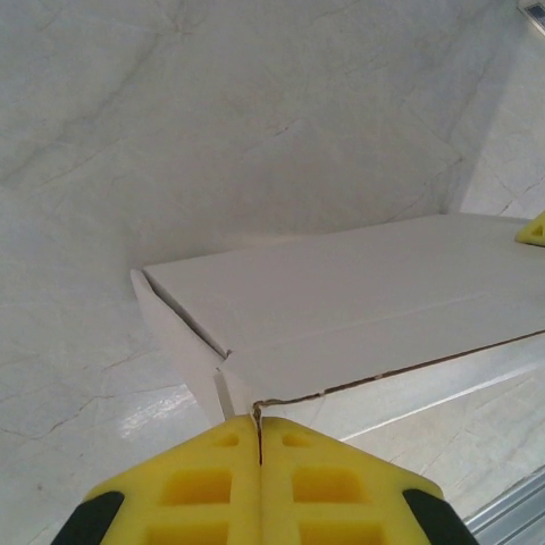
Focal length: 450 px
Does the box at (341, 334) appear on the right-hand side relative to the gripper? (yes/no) Yes
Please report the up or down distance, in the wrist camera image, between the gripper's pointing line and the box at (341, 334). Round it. Up: 1 centimetre
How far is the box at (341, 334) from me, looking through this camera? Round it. 11 centimetres
